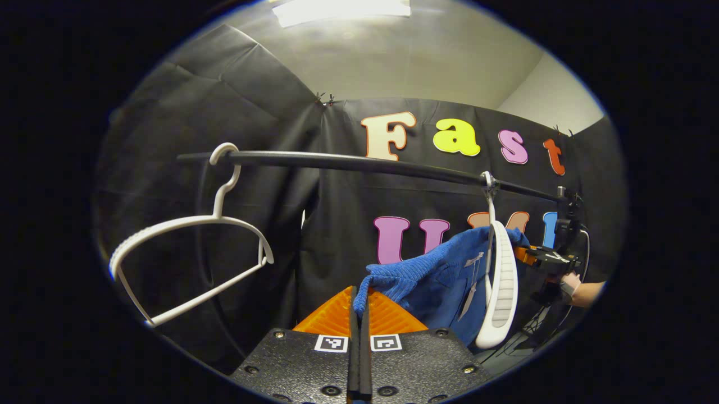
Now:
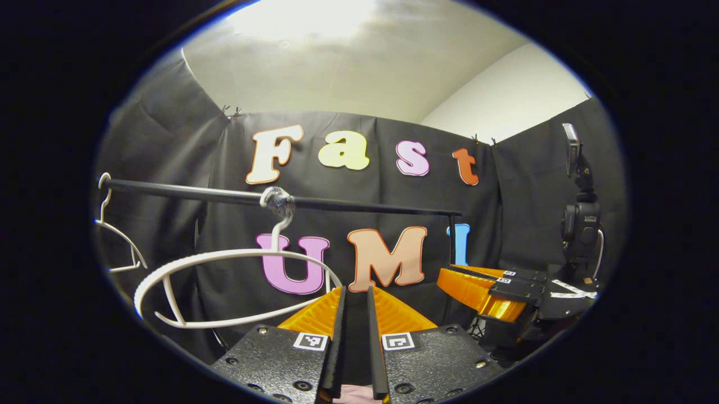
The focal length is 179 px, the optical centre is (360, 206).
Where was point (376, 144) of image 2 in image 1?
[481, 132]
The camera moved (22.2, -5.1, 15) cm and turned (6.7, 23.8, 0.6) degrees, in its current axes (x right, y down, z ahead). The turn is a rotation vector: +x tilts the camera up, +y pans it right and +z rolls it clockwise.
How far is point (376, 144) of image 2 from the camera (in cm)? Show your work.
Same point in image 1: (481, 132)
Lens distortion: too large to triangulate
Estimated depth ≈ 78.6 cm
